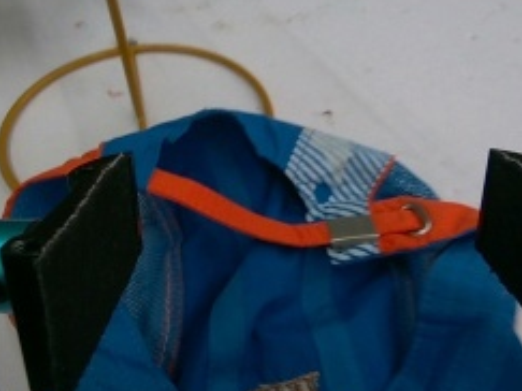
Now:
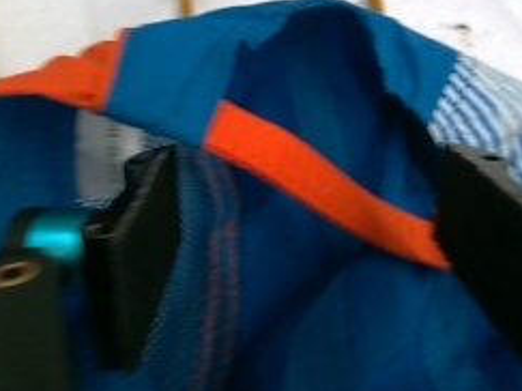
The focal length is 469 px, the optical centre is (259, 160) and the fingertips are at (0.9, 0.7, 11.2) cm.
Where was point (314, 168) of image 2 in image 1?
[218, 202]
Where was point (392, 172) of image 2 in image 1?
[275, 204]
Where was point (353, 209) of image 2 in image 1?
[244, 222]
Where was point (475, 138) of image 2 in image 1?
[315, 174]
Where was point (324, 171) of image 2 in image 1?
[224, 203]
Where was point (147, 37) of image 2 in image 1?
[116, 144]
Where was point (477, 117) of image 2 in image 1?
[314, 162]
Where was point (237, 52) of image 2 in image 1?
[162, 145]
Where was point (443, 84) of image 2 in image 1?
[292, 147]
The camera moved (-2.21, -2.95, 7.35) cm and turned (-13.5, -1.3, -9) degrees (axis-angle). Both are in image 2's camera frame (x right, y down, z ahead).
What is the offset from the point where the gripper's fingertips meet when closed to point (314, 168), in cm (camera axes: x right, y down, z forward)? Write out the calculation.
Match in image 1: (218, 202)
Lens distortion: small
Corrected for the turn = (218, 202) rotated by (13.5, 1.3, 9) degrees = (231, 85)
Parallax in x = 231 − 314 = -83 px
Pixels from centre = 231 − 259 = -28 px
Depth = (focal length × move right − pixels from centre × move ahead) ÷ parallax = (469 × (-2.21) − (-28) × 7.35) ÷ (-83) = (-1036.49 − (-205.8)) ÷ (-83) = -830.69 ÷ (-83) = 10.0 cm
Right of the camera = (x − centre x) × depth ÷ focal length = (314 − 259) × 10.0 ÷ 469 = 1.2 cm
Down from the camera = (y − centre y) × depth ÷ focal length = (168 − 160) × 10.0 ÷ 469 = 0.2 cm
From the fingertips = (right, down, depth) − fingertips = (1.2, 0.2, 10.0) − (0.9, 0.7, 11.2) = (0.3, -0.5, -1.2) cm
Between the fingers? yes
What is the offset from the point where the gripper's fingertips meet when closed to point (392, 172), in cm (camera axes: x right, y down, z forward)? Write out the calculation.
Match in image 1: (275, 204)
Lens distortion: small
Corrected for the turn = (275, 204) rotated by (13.5, 1.3, 9) degrees = (287, 96)
Parallax in x = 287 − 392 = -105 px
Pixels from centre = 287 − 259 = 28 px
Depth = (focal length × move right − pixels from centre × move ahead) ÷ parallax = (469 × (-2.21) − 28 × 7.35) ÷ (-105) = (-1036.49 − 205.8) ÷ (-105) = -1242.29 ÷ (-105) = 11.8 cm
Right of the camera = (x − centre x) × depth ÷ focal length = (392 − 259) × 11.8 ÷ 469 = 3.3 cm
Down from the camera = (y − centre y) × depth ÷ focal length = (172 − 160) × 11.8 ÷ 469 = 0.3 cm
From the fingertips = (right, down, depth) − fingertips = (3.3, 0.3, 11.8) − (0.9, 0.7, 11.2) = (2.4, -0.4, 0.6) cm
Between the fingers? maybe
